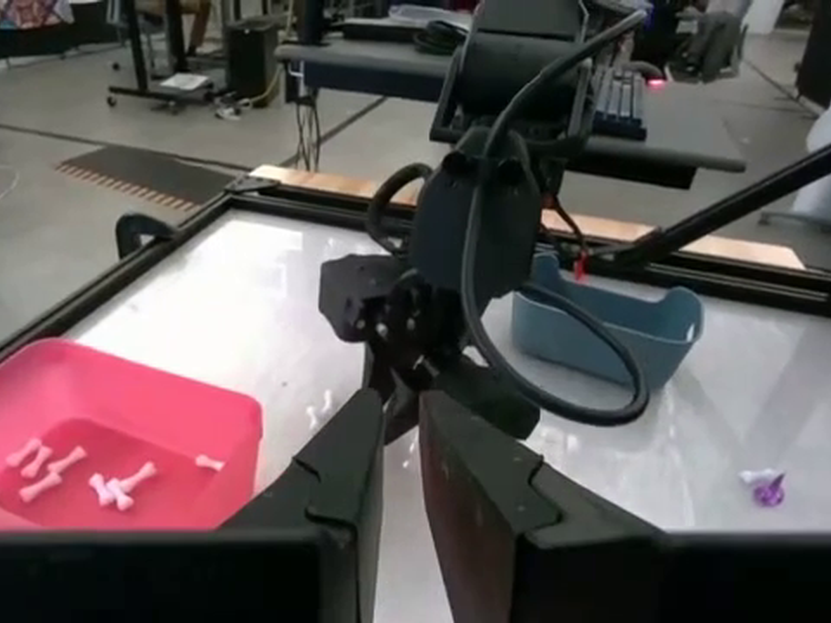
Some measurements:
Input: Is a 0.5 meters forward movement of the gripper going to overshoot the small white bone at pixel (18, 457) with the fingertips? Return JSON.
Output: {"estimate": true}
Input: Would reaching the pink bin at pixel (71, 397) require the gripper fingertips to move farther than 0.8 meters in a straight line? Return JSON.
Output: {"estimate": false}
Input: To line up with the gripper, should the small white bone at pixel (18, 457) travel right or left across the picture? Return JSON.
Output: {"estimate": "right"}
